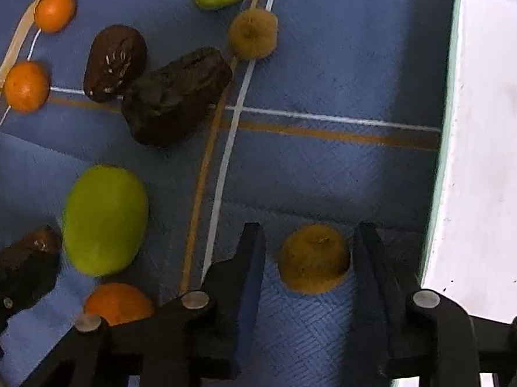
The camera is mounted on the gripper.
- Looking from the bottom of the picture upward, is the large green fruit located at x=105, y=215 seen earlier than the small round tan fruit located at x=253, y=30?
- Yes.
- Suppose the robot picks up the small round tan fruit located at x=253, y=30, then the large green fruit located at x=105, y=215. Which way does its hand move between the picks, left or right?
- Left.
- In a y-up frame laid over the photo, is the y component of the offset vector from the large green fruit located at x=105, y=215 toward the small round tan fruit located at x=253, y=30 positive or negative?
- Positive.
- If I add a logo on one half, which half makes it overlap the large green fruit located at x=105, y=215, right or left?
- Left.
